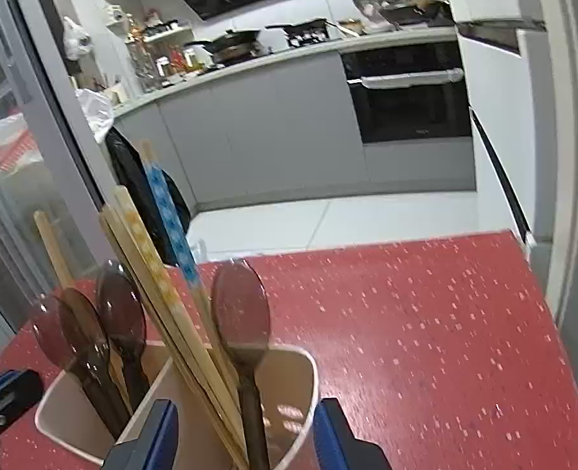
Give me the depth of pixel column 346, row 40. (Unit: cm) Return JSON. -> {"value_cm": 160.8}
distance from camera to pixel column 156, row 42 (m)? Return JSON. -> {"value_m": 2.203}
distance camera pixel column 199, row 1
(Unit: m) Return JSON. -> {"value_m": 2.108}
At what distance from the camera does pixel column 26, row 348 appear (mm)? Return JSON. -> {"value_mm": 493}
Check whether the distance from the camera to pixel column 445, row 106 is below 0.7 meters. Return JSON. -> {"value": false}
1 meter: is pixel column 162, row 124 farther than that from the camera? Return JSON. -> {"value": true}
